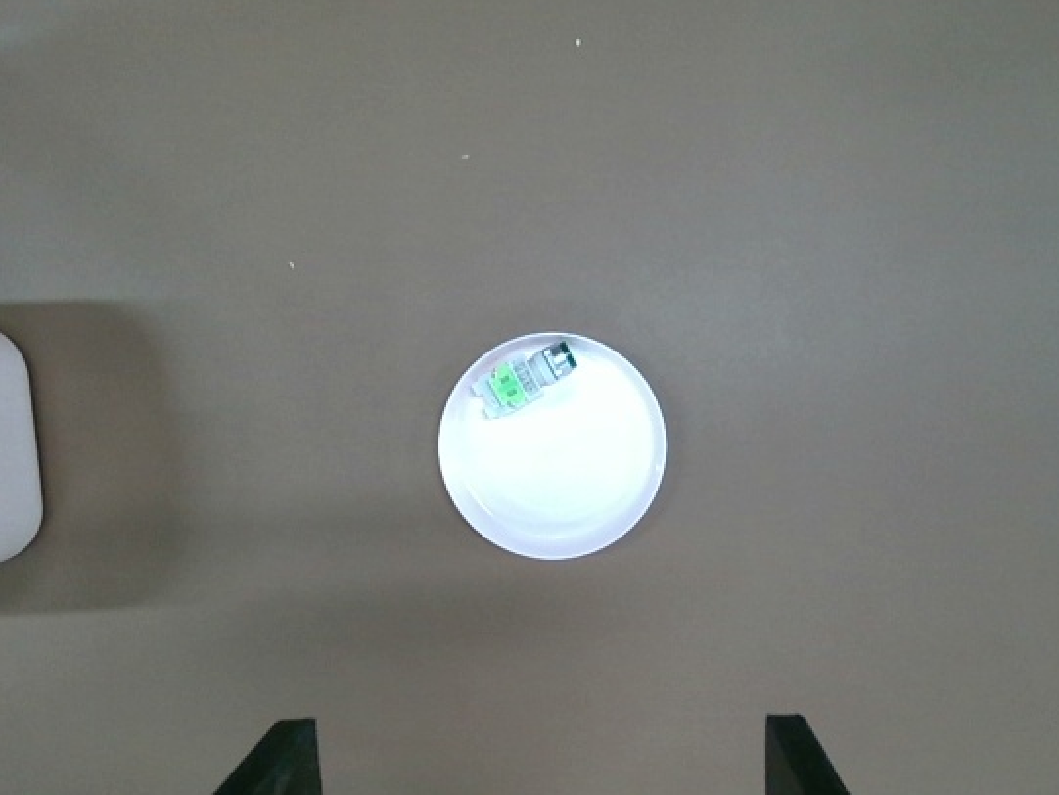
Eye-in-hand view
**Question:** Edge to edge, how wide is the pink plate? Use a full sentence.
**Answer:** Measured across, the pink plate comes to 0.185 metres.

